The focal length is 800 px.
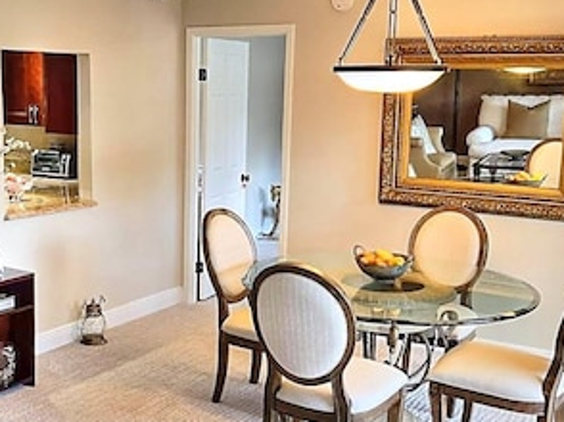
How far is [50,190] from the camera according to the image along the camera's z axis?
5.55 meters

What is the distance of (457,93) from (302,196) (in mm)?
1250

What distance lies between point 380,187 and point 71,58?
221 cm

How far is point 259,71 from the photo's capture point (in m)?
8.48

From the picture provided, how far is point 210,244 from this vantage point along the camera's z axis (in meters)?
4.33

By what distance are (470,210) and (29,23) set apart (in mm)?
2856

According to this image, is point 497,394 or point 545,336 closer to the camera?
point 497,394

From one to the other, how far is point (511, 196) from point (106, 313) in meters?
2.76

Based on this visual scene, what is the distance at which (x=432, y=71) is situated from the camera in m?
3.65

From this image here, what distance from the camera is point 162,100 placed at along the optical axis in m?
5.81

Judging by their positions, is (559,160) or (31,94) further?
(31,94)

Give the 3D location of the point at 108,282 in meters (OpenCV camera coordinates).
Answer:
(-1.22, 0.50, 5.51)

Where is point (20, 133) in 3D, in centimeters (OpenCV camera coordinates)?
(-206, -61, 614)

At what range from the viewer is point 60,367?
4.70 metres

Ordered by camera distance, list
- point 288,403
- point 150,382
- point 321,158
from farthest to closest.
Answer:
point 321,158 → point 150,382 → point 288,403

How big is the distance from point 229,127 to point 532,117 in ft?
8.08

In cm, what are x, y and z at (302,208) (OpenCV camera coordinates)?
(13, -2, 564)

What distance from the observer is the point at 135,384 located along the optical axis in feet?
14.7

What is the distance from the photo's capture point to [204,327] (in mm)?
5636

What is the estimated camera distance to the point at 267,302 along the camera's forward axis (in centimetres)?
318

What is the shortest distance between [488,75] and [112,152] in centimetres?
244

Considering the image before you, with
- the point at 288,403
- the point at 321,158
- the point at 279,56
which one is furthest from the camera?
the point at 279,56

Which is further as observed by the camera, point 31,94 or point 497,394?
point 31,94
